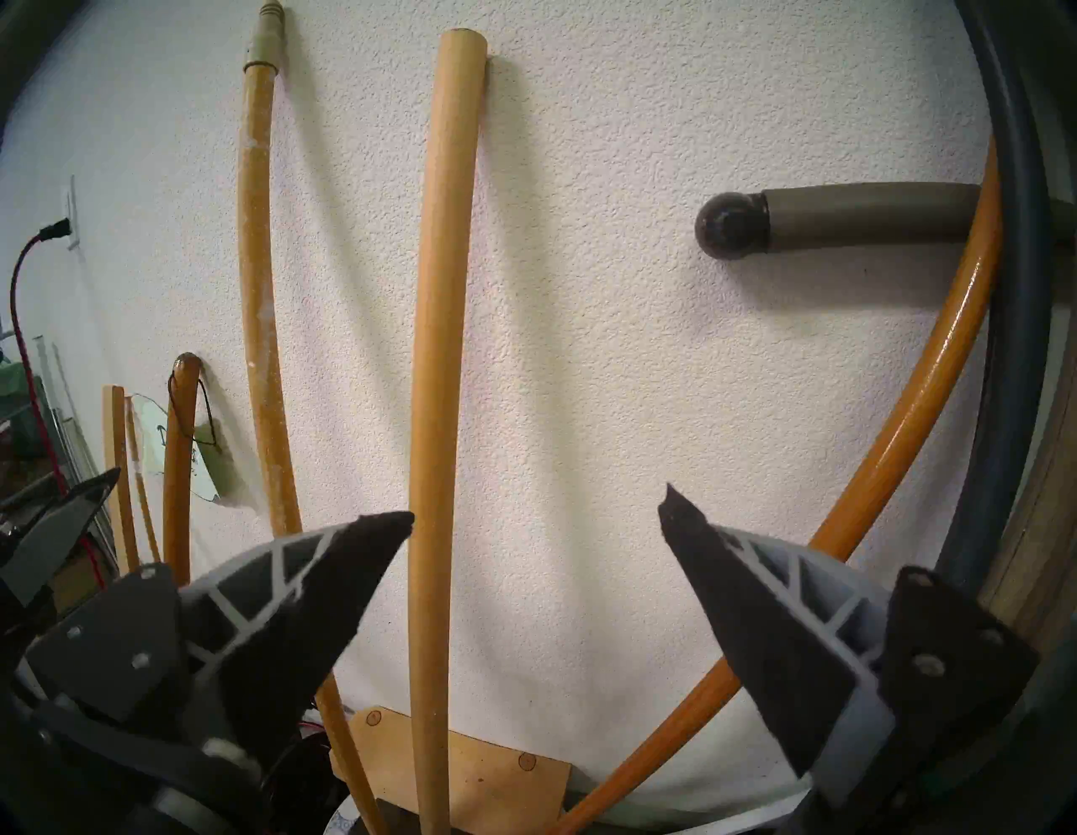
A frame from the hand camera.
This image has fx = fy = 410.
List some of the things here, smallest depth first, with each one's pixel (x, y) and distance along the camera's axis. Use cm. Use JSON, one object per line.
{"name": "light wooden stick", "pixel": [452, 139], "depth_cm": 22.8}
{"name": "light wooden stick", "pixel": [264, 56], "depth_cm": 24.8}
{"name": "brown wooden stick", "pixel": [182, 392], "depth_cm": 41.3}
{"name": "wooden board", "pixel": [494, 789], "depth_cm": 51.1}
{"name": "paper tag", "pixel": [151, 419], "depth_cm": 52.9}

